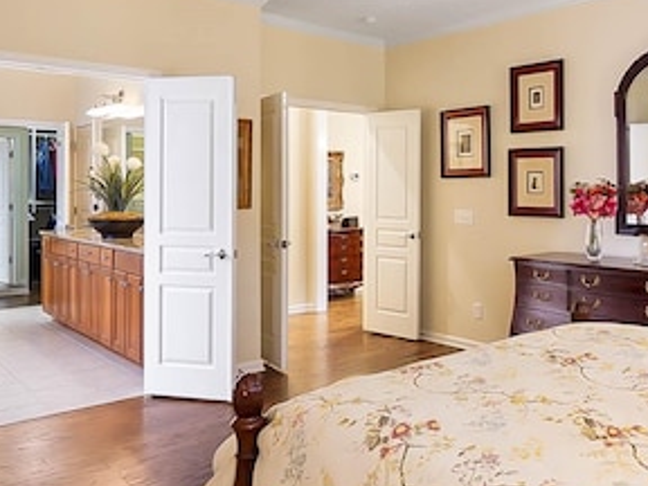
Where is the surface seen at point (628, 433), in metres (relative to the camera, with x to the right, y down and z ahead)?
(0.65, 0.41, 1.30)

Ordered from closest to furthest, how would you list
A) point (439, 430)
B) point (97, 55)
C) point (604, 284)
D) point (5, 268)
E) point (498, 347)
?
point (439, 430), point (498, 347), point (604, 284), point (97, 55), point (5, 268)

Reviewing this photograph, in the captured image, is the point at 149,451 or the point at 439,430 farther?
the point at 149,451

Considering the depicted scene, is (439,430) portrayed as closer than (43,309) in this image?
Yes

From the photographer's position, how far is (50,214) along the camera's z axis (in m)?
9.45

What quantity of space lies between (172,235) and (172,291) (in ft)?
1.18

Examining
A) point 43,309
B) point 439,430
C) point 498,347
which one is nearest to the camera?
point 439,430

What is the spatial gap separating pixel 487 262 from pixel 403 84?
179cm

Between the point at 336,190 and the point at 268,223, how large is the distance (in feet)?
12.1

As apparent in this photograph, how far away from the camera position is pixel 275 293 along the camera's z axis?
4975mm

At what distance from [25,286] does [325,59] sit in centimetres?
577

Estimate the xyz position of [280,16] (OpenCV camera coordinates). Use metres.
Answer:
(-0.31, -1.76, 5.17)

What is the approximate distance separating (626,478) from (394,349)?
433 centimetres

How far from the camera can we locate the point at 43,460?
3.63m

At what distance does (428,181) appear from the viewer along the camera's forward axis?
553cm

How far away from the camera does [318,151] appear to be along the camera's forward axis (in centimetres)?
718

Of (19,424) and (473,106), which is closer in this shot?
(19,424)

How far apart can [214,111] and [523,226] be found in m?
2.29

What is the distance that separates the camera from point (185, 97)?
171 inches

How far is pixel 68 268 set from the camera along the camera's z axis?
260 inches

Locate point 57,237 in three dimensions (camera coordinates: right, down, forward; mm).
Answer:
(-2436, -81, 6952)

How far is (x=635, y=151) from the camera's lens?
12.6 feet

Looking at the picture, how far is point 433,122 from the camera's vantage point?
17.8 feet
